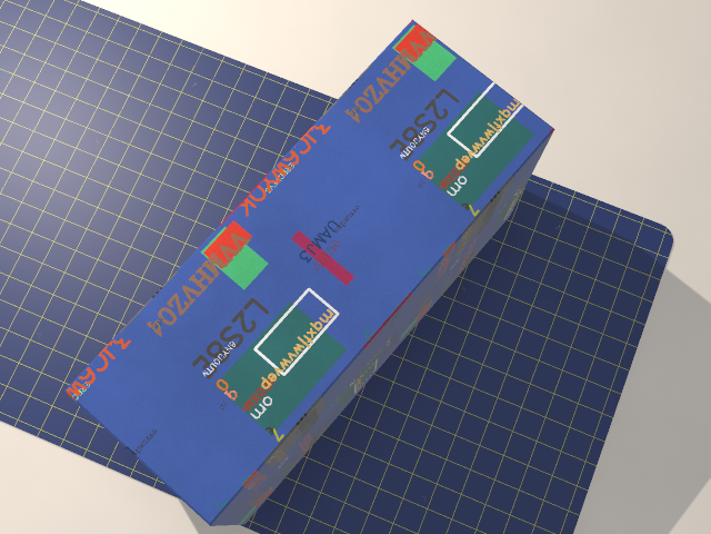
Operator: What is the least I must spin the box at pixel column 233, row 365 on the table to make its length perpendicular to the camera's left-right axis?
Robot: 40 deg
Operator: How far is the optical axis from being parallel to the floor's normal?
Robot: 15 deg
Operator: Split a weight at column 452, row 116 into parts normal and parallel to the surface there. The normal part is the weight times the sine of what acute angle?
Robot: 90 deg
